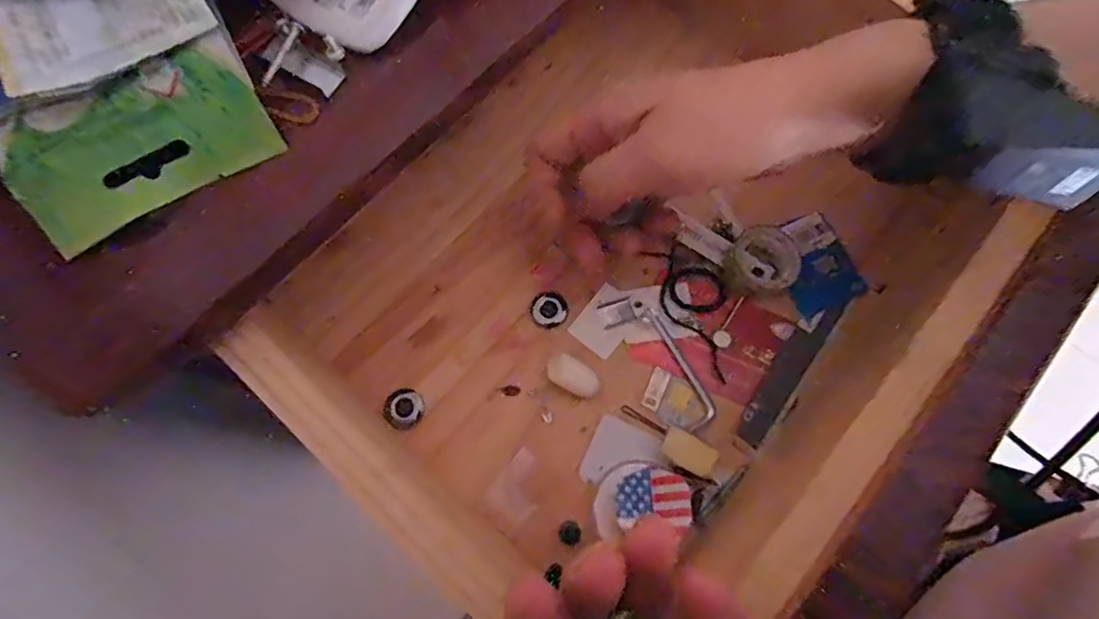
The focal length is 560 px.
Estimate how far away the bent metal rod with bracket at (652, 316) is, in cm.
29.2
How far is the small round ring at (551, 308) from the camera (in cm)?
30.2
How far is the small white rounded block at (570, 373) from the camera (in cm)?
28.6
